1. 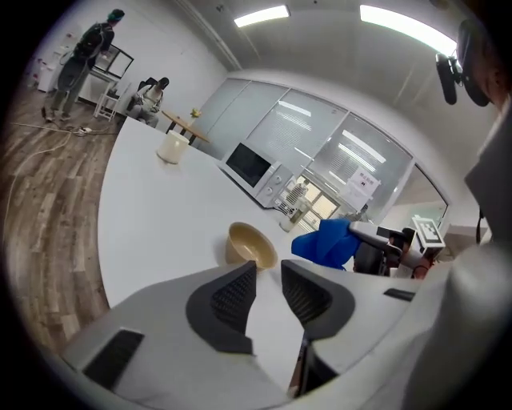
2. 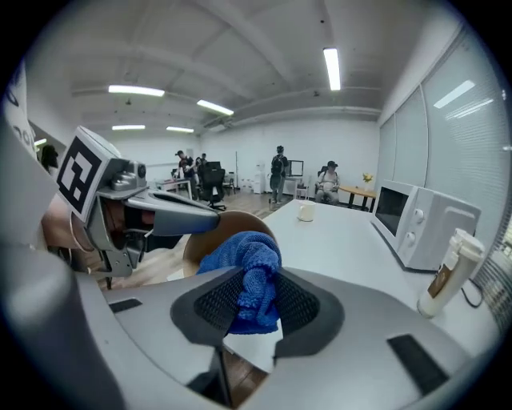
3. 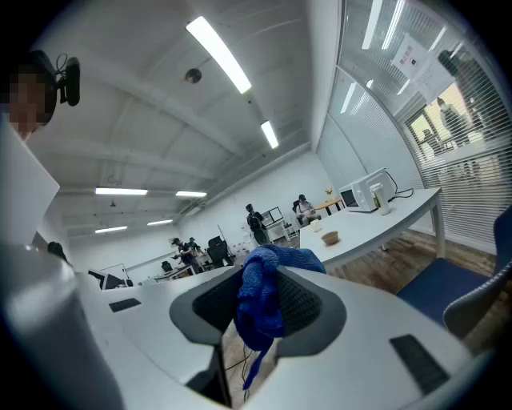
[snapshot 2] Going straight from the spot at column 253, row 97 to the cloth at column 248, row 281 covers 490.4 cm.
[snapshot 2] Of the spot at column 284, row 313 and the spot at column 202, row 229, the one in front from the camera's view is the spot at column 284, row 313.
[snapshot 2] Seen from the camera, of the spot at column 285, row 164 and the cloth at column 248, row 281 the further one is the spot at column 285, row 164.
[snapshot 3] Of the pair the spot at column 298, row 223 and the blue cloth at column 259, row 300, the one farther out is the spot at column 298, row 223.
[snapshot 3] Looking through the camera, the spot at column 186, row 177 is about 396.9 cm away.
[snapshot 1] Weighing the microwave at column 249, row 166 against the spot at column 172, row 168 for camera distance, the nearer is the spot at column 172, row 168.
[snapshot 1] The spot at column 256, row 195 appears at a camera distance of 64.5 cm.
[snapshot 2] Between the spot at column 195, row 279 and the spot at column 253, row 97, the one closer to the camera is the spot at column 195, row 279.
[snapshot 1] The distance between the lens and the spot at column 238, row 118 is 200.2 cm.
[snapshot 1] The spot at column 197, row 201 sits 29.7 cm from the camera.
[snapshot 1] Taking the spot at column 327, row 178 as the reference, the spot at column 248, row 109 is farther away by 56.7 cm.
